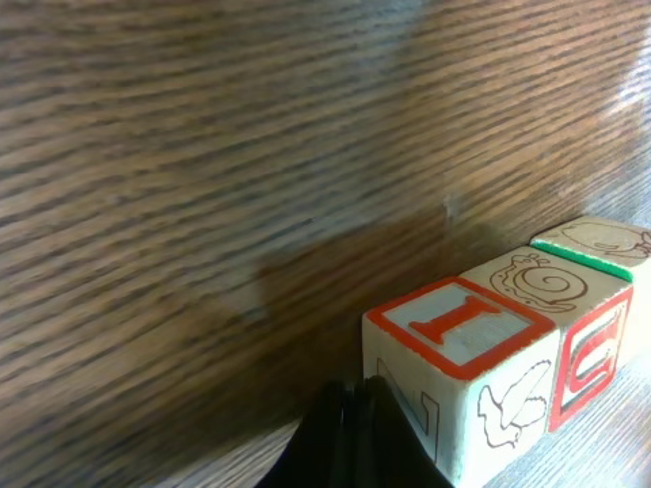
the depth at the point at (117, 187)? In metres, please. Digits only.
0.064

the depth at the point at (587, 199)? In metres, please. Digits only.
0.133

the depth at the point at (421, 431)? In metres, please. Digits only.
0.084

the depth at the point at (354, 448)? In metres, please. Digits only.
0.072

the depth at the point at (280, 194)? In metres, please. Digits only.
0.078

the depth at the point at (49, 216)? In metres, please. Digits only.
0.061

